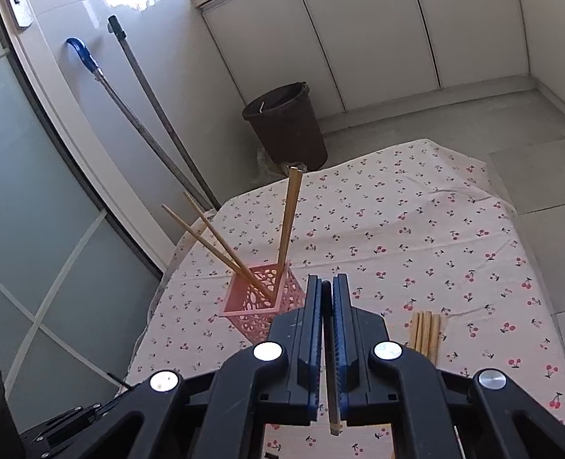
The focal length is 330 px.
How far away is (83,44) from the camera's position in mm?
596

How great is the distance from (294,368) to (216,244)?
0.609 metres

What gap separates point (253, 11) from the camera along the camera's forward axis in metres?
1.071

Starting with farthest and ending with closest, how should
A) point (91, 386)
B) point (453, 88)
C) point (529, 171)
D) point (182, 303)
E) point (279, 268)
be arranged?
point (453, 88) > point (529, 171) > point (182, 303) > point (91, 386) > point (279, 268)

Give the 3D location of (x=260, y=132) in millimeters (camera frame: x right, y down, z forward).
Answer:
(-85, -344, 1152)

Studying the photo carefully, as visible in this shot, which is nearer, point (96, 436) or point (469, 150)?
point (96, 436)

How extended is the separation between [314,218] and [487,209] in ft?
0.956

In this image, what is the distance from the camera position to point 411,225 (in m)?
0.467

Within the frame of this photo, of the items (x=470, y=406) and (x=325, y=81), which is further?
(x=325, y=81)

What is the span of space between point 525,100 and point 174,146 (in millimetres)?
1301

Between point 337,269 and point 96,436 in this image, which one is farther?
point 337,269

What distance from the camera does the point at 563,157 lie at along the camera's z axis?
716 millimetres

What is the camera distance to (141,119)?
82.1 cm

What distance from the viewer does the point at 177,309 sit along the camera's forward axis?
0.573 meters

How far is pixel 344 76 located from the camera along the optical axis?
46.81 inches

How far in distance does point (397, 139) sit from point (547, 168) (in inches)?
22.66

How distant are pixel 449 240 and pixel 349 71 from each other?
977 mm

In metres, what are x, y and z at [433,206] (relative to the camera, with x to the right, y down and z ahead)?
(0.231, -0.034, 0.475)

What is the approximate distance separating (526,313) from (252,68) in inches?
50.34

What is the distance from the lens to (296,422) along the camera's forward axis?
0.067 m

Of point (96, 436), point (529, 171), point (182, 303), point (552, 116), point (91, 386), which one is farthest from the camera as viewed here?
point (552, 116)

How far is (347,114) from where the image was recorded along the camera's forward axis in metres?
1.309

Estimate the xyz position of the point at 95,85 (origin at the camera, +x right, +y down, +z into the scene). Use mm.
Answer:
(-465, -332, 661)
